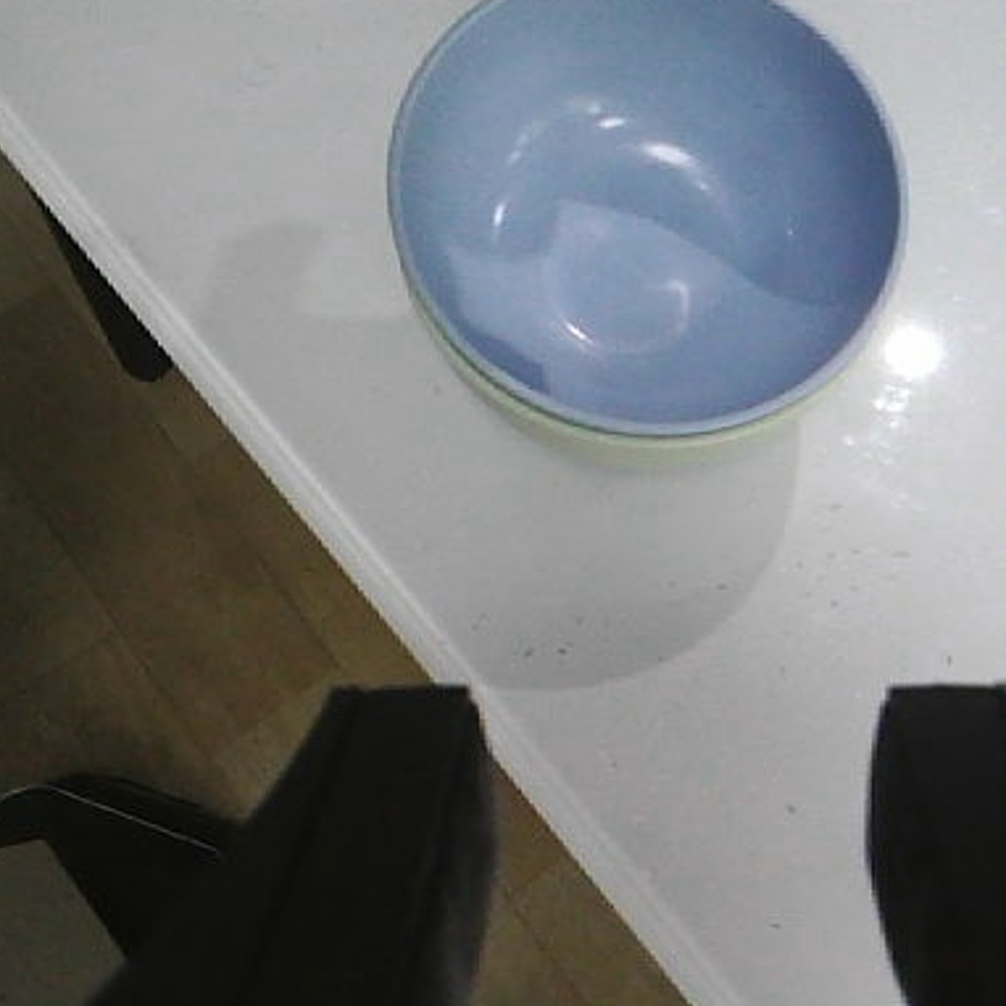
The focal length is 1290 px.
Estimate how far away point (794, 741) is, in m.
0.347
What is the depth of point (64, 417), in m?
1.226
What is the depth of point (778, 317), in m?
0.370
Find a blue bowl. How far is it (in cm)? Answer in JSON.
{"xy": [643, 169], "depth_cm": 38.9}
